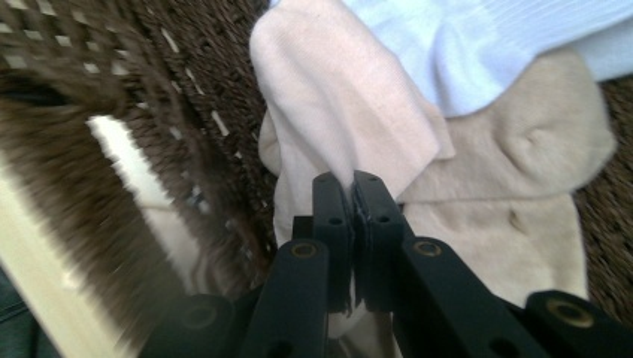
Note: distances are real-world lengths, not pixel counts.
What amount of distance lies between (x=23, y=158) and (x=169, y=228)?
124 millimetres

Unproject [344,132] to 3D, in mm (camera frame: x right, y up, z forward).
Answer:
(11, 18, 124)

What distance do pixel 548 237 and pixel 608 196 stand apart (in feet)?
0.176

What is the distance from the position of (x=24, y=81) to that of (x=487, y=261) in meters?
0.176

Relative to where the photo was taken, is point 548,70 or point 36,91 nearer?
point 36,91

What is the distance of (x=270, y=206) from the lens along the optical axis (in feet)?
0.595

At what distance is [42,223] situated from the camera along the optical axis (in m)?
0.075

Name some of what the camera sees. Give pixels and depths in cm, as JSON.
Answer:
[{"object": "pale pink sock", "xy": [336, 96], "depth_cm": 12.3}, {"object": "white sock", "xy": [478, 45], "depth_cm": 14.2}, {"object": "beige sock", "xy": [515, 185], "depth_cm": 14.0}]

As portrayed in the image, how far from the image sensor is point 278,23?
12.1 cm

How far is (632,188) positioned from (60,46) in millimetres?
254

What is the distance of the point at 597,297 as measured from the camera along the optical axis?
170mm

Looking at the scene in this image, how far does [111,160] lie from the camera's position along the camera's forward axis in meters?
0.097

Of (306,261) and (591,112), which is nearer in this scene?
(306,261)

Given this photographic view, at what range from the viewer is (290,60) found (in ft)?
0.401

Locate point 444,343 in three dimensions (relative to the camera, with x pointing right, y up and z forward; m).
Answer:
(0.021, -0.027, 0.052)

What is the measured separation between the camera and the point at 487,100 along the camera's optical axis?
0.462 feet

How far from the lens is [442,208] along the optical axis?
15.3 centimetres

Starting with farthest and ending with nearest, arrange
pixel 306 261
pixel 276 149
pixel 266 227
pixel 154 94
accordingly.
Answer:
pixel 266 227 → pixel 276 149 → pixel 154 94 → pixel 306 261
